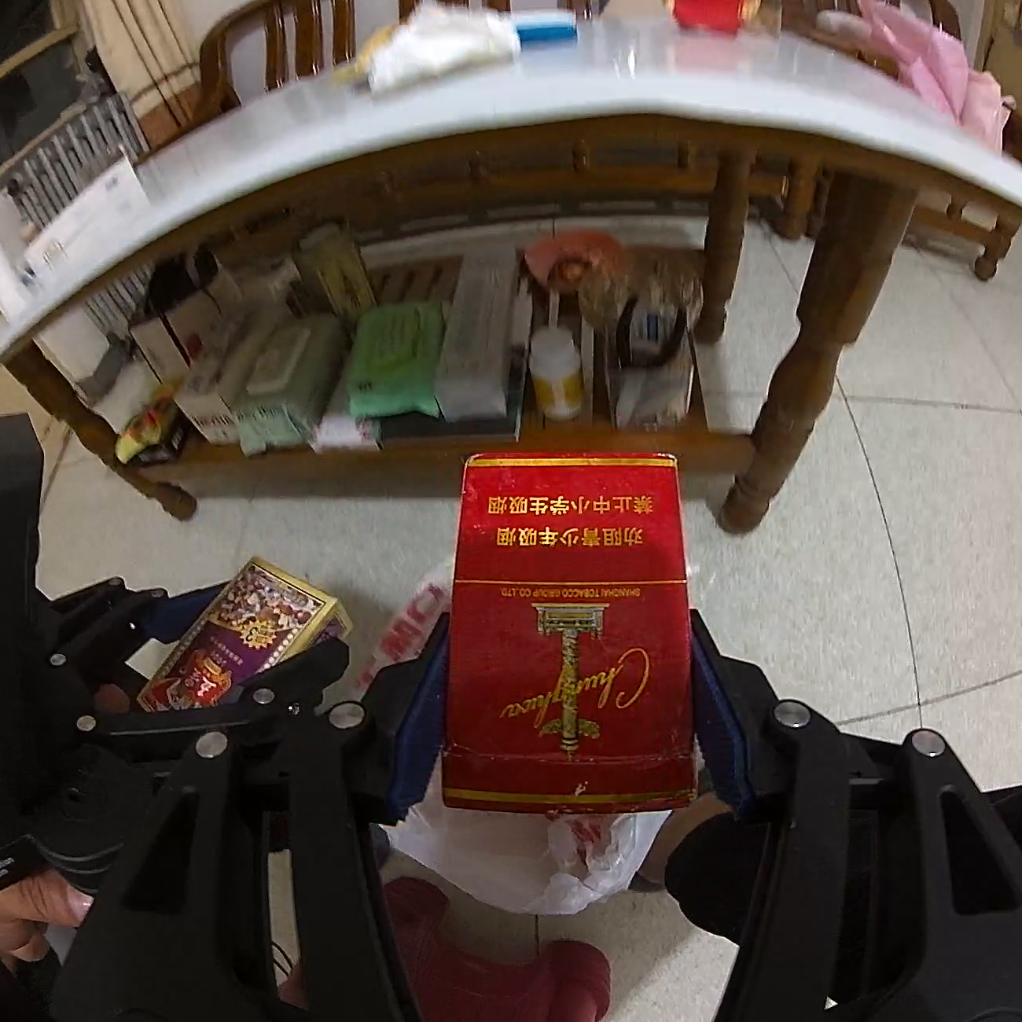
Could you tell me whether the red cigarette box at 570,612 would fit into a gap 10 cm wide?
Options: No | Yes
Yes
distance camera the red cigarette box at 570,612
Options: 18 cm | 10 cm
10 cm
